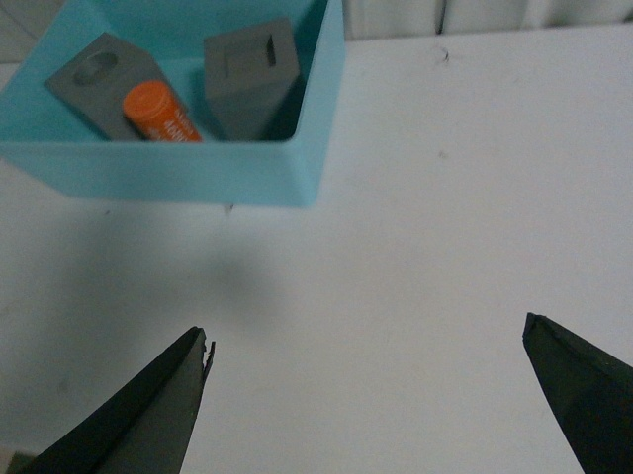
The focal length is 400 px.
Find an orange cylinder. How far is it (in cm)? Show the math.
Position in the image: (157, 111)
Edge pixels: (138, 131), (180, 106)
Apparent size = sqrt((180 - 138)**2 + (131 - 106)**2) = 49 px
Actual size ~ 4.6 cm
Distance from the camera = focal length * actual size / apparent size = 400 * 4.6 / 49 = 37.6 cm
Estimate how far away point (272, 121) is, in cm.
38.4
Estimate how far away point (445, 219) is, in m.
0.353
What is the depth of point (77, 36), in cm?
44.7
